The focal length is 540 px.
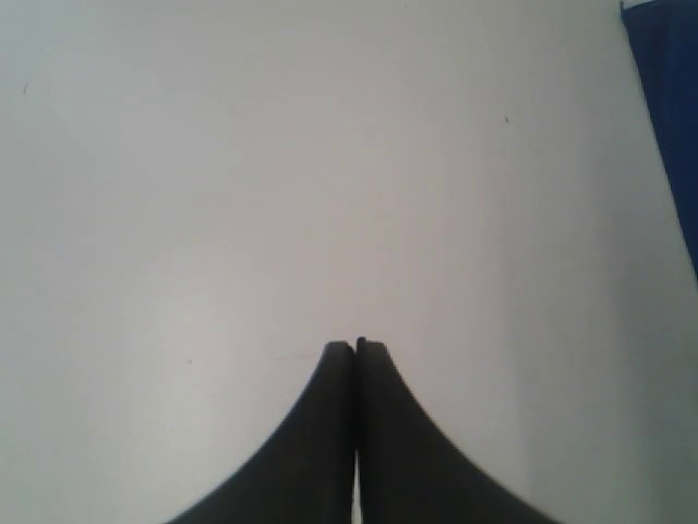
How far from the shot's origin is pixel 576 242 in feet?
1.229

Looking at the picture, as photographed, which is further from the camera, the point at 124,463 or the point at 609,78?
the point at 609,78

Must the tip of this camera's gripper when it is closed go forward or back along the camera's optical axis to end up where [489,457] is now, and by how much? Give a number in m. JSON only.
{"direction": "forward", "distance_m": 0.217}

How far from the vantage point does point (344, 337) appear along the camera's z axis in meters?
0.362

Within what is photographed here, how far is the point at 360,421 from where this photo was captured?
0.091 metres

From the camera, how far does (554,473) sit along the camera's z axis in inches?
13.09

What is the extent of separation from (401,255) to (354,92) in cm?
13.6

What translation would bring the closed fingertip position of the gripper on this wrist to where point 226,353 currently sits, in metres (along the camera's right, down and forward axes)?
(-0.083, 0.046, 0.243)

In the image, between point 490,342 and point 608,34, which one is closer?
point 490,342

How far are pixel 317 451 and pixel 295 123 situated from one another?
0.359 metres

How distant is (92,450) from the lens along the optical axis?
34.6 centimetres

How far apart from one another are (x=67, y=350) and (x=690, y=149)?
0.454 metres

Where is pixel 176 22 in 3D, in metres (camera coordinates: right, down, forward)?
(-0.140, -0.177, 0.444)

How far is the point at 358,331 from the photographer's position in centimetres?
36.3

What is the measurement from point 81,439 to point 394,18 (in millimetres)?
381

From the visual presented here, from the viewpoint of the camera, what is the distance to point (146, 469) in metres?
0.341

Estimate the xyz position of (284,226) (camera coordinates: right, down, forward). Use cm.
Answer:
(-4.6, -0.8, 38.8)

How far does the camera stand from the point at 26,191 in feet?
1.325

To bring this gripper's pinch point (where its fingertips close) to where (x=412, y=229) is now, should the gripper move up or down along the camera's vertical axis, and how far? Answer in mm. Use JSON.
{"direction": "up", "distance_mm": 38}

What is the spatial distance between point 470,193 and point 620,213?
103 mm

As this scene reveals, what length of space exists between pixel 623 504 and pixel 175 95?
1.370 ft

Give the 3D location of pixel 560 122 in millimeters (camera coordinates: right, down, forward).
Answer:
(158, -85, 402)

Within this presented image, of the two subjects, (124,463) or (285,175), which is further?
(285,175)

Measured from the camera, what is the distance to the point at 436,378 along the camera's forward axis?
35.1 centimetres

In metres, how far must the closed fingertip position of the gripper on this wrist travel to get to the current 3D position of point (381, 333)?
0.245
